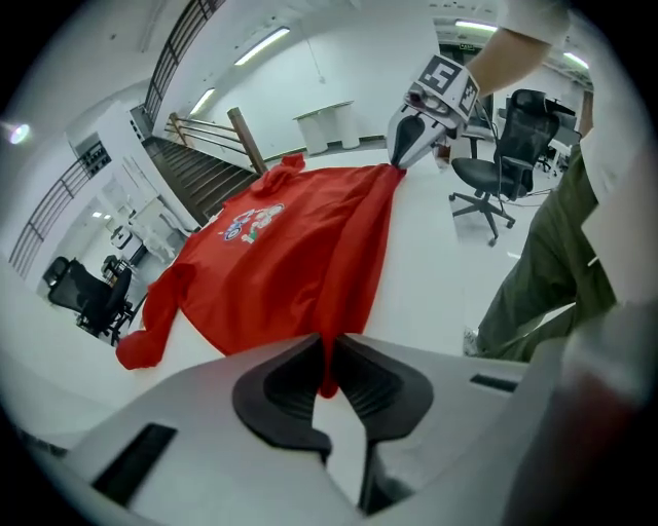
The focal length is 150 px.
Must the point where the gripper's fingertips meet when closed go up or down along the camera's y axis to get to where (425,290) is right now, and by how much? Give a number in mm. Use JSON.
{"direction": "up", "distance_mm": 26}

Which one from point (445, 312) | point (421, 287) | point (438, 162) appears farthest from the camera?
point (438, 162)

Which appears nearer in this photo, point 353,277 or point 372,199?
point 353,277

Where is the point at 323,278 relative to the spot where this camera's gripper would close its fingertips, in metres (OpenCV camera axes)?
(-0.012, -0.034, 0.052)

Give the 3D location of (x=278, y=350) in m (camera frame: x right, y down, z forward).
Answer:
(-0.029, 0.054, 0.082)

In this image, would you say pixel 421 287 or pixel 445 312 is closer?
pixel 445 312

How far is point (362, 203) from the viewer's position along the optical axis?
0.678 ft

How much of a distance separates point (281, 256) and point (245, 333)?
0.319 feet

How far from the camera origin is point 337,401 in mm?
95

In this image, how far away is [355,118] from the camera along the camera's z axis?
7.229ft

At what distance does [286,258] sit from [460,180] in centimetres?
231.8

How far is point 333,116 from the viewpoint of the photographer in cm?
221.9

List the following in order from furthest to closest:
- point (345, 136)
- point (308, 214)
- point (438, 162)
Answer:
1. point (345, 136)
2. point (438, 162)
3. point (308, 214)

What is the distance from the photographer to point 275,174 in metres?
0.371

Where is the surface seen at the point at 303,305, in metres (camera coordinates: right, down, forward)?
(-0.023, 0.044, 0.148)

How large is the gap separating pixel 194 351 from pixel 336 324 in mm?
191

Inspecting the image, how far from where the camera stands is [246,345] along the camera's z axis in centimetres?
13.7

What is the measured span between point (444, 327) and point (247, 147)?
3092mm

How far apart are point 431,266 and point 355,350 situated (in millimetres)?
118

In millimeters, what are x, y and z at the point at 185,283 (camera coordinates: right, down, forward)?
(-251, 40, 218)

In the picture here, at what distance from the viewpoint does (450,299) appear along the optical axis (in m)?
0.116

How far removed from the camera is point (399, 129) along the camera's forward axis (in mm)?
201

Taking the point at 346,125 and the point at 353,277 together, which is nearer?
the point at 353,277

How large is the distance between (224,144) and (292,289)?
361.6cm

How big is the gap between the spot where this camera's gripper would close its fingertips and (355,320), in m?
0.030

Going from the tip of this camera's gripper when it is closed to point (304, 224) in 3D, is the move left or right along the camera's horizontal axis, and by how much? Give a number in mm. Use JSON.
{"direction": "left", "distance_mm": 42}

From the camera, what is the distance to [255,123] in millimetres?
2769
